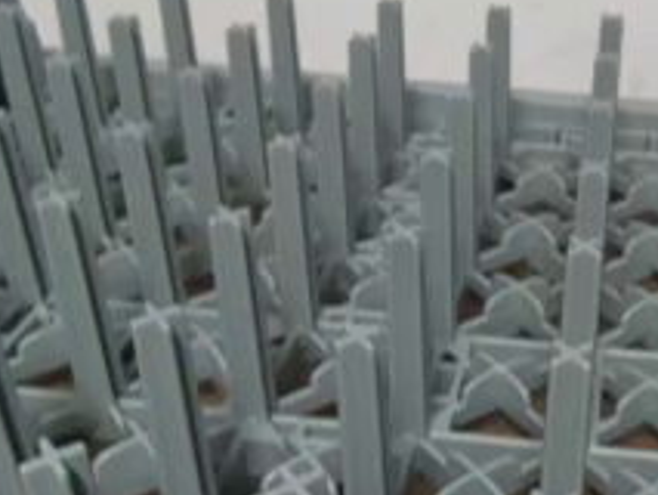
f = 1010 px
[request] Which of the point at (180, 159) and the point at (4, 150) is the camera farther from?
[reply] The point at (180, 159).
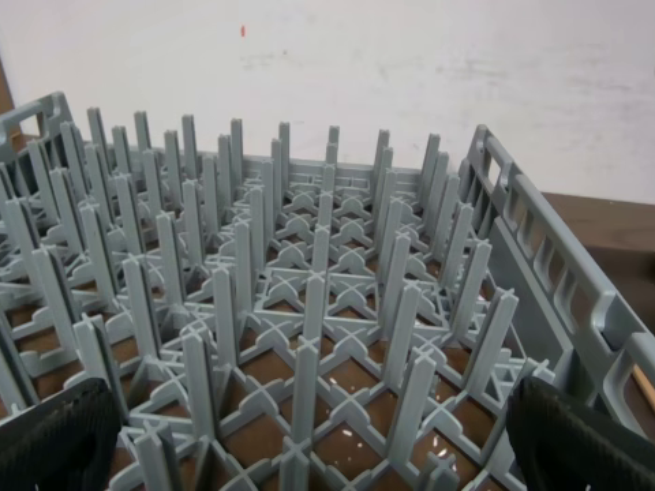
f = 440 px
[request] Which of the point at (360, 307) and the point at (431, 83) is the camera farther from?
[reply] The point at (431, 83).
